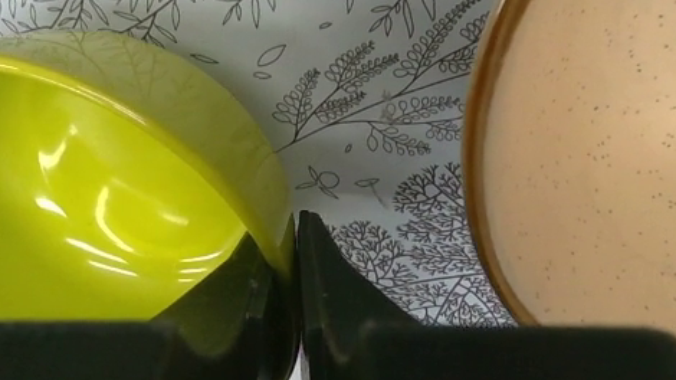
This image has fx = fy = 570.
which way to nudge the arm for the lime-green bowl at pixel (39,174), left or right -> left
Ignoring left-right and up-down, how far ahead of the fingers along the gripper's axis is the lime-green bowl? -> 2.0 cm
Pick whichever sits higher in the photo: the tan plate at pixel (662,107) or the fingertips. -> the tan plate at pixel (662,107)
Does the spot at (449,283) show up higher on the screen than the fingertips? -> no
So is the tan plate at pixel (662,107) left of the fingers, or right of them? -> right
